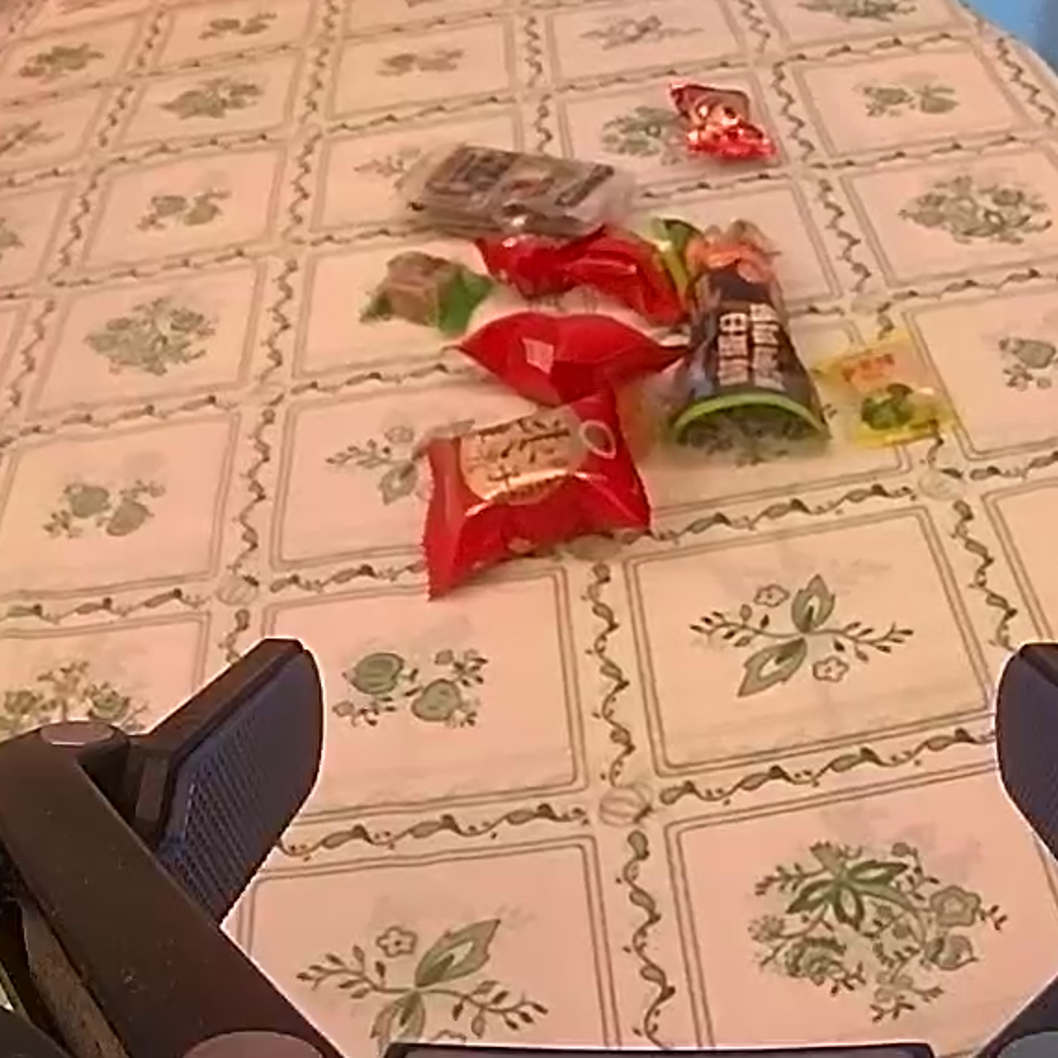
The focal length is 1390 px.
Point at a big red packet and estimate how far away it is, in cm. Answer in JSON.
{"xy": [526, 483], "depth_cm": 36.7}
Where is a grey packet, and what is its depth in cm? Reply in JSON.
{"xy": [511, 186], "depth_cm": 50.2}
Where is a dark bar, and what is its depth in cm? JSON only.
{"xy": [741, 368], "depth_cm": 41.6}
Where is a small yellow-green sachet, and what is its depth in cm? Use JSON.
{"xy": [890, 396], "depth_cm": 40.7}
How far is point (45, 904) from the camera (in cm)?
6.9
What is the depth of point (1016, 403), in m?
0.412
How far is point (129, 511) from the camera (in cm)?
41.2
